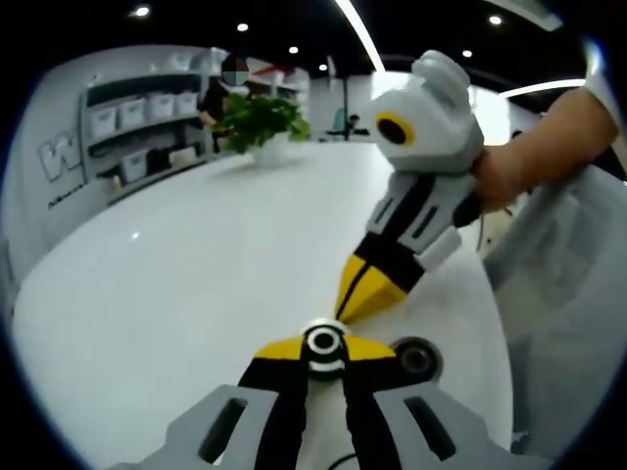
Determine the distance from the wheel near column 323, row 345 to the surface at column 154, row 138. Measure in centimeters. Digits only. 288.7
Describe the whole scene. A gripper with yellow-tipped fingers holds a small black and white round part over a large white table, while a person's arm holds a second grey, black and yellow gripper device that reaches toward the same spot. A leafy green plant stands farther back on the table. Behind it are shelves with white bins, and small lights shine from a dark ceiling.
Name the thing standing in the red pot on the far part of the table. A leafy green plant, but its pot is white.
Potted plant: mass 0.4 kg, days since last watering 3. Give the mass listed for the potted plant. 0.4 kg
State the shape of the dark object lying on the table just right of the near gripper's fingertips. It is round, with a ring-like look.
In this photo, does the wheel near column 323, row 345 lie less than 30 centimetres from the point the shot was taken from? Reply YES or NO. YES
